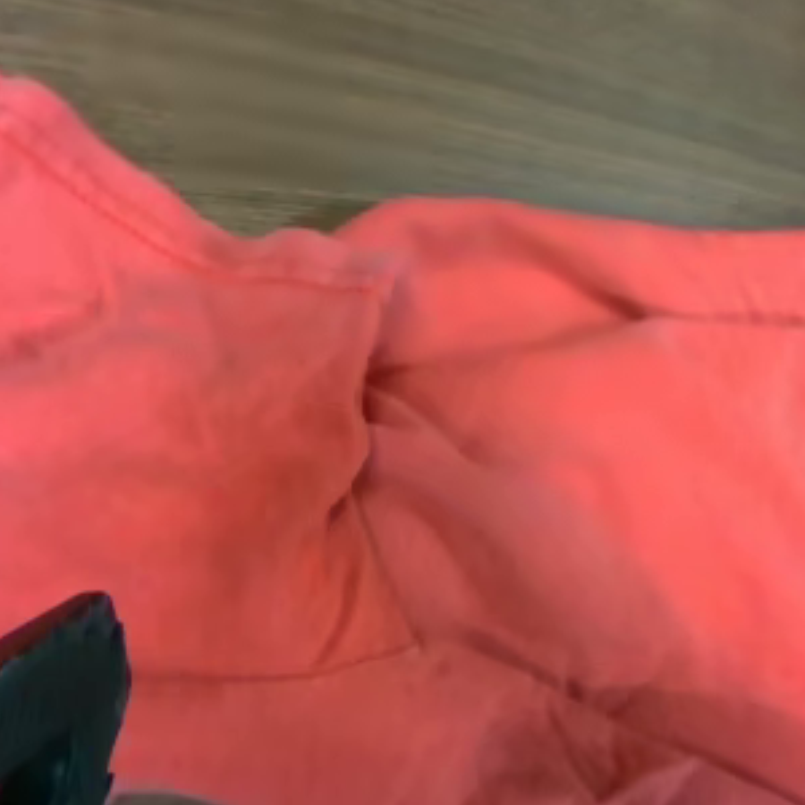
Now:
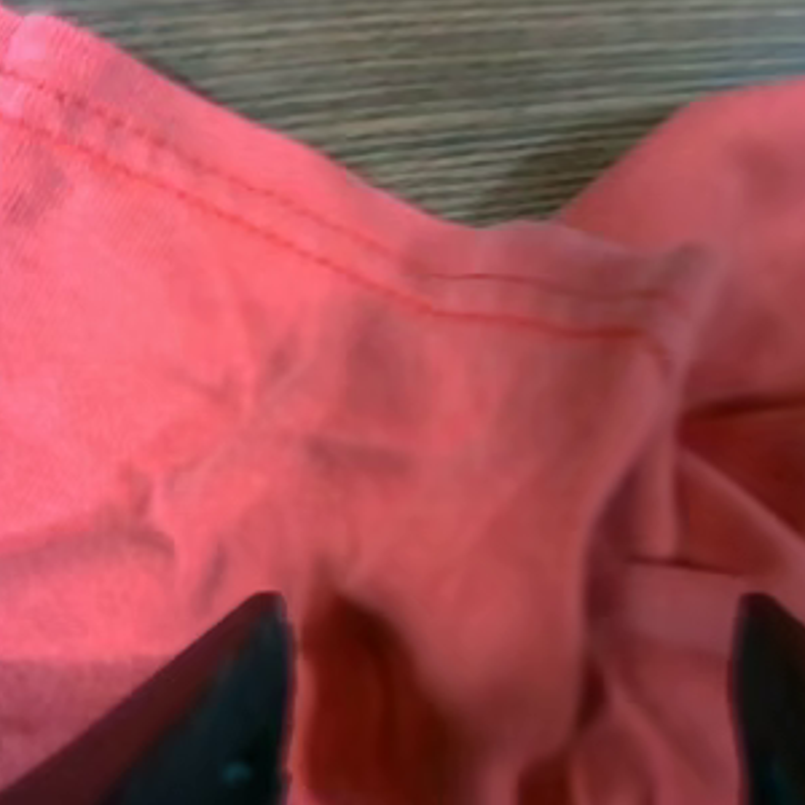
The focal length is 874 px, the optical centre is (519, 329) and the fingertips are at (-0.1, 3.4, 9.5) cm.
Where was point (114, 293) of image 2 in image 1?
[32, 246]
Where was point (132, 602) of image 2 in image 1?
[13, 412]
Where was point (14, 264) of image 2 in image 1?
out of view
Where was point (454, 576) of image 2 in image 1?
[228, 416]
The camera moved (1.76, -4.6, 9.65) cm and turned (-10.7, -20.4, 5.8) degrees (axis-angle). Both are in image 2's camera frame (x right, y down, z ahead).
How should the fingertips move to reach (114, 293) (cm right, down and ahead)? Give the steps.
Match in image 1: (32, 246)
Lens distortion: small
With the camera's turn undone = (32, 246) rotated by (10.7, 20.4, -5.8) degrees = (364, 126)
Parallax in x = 364 - 114 = 250 px
Pixels from centre = 364 - 519 = -155 px
Depth = (focal length · move right - pixels from centre · move ahead) / parallax = (874 · 1.76 - (-155) · 9.65) / 250 = (1538.24 - (-1495.75)) / 250 = 3033.99 / 250 = 12.1 cm
Right of the camera = (x - centre x) · depth / focal length = (114 - 519) · 12.1 / 874 = -5.6 cm
Down from the camera = (y - centre y) · depth / focal length = (293 - 329) · 12.1 / 874 = -0.5 cm
Offset = (right, down, depth) - fingertips = (-5.6, -0.5, 12.1) - (-0.1, 3.4, 9.5) = (-5.5, -3.9, 2.6) cm
Between the fingers? no
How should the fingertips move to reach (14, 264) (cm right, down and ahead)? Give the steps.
Match in image 1: out of view, so can't triangulate
Estimated depth ≈ 12.0 cm
Right of the camera = (x - centre x) · depth / focal length = (14 - 519) · 12.0 / 874 = -6.9 cm
Down from the camera = (y - centre y) · depth / focal length = (264 - 329) · 12.0 / 874 = -0.9 cm
Offset = (right, down, depth) - fingertips = (-6.9, -0.9, 12.0) - (-0.1, 3.4, 9.5) = (-6.8, -4.3, 2.5) cm
Between the fingers? no
